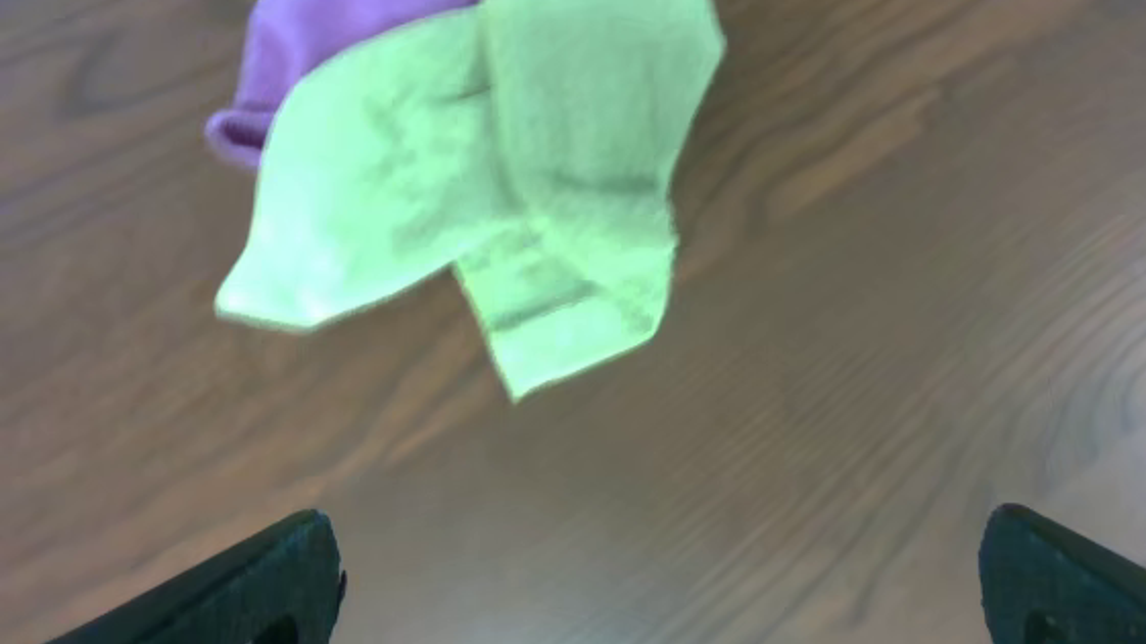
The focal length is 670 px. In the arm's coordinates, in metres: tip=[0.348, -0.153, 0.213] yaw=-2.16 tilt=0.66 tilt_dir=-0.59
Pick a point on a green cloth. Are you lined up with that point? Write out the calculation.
Green cloth: at (474, 144)
Spot straight below the gripper: (650, 502)
Error right in the picture ≈ -0.082 m
Error up in the picture ≈ 0.162 m
Picture right, in the arm's axes = (cos(yaw), sin(yaw)) = (cos(-2.16), sin(-2.16)) = (-0.556, -0.831)
Picture up, in the arm's axes = (-sin(yaw), cos(yaw)) = (0.831, -0.556)
Move = error right × picture right + error up × picture up = -0.082 × (-0.556, -0.831) + 0.162 × (0.831, -0.556) = (0.180, -0.022) m
Goal = tip + move = (0.348, -0.153) + (0.180, -0.022) = (0.528, -0.175) m
Distance to move = √(0.180² + (-0.022)²) = 0.181 m
Lined up (within 0.02 m)? 0.181 ≥ 0.02, so no
